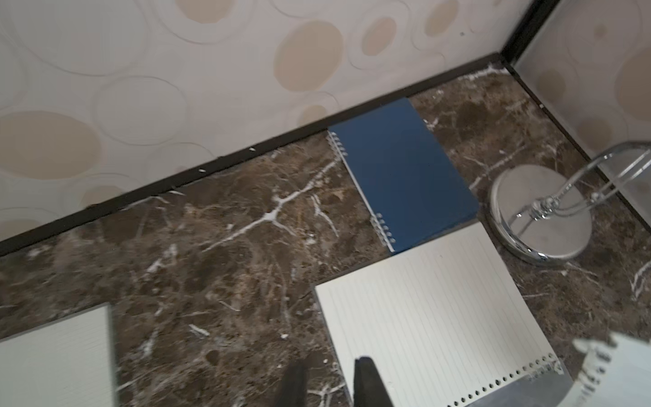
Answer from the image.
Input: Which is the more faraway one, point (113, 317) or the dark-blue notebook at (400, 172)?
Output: the dark-blue notebook at (400, 172)
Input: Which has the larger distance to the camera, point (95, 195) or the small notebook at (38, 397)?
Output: point (95, 195)
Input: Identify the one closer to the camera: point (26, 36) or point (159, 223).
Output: point (26, 36)
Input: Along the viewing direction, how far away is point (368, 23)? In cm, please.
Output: 42.2 centimeters
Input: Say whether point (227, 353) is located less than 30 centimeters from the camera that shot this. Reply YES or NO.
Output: NO
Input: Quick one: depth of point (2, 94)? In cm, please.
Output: 29.3 centimeters
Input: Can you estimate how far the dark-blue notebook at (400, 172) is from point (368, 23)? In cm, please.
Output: 20.1 centimeters
